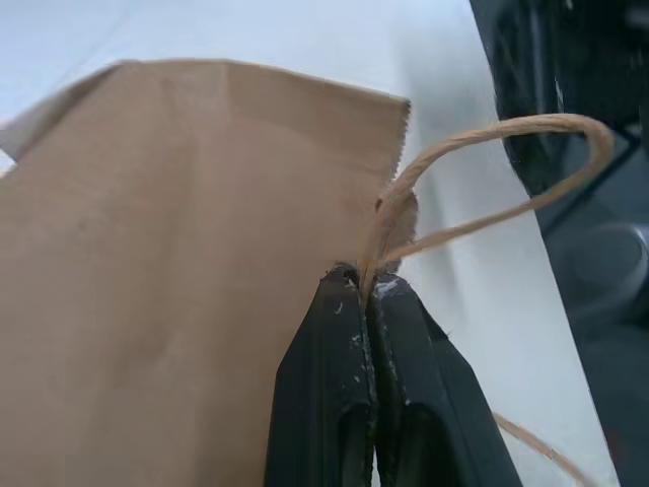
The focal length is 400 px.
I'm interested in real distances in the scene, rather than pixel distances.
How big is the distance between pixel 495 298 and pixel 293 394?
6.48 inches

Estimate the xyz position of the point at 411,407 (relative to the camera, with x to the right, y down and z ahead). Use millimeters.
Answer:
(13, 23, 58)

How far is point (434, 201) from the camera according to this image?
0.212 meters

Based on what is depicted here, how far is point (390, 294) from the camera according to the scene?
77 millimetres

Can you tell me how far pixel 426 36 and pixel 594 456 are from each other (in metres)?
0.349

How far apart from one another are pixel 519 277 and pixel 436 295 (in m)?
0.048

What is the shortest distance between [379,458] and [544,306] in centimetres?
16.7

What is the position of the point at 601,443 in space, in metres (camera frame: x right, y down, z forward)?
(0.113, 0.080, 0.159)

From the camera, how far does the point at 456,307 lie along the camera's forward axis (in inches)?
7.70

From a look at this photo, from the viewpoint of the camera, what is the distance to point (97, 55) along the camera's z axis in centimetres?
37.4

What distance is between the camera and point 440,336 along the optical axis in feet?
0.230

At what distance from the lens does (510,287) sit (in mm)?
203

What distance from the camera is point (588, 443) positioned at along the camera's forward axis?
159mm

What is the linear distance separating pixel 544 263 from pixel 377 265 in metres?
0.163

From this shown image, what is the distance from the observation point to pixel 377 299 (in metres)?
0.076

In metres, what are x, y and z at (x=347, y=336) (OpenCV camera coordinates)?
(0.004, 0.015, 0.068)

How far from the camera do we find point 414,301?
7.6 cm
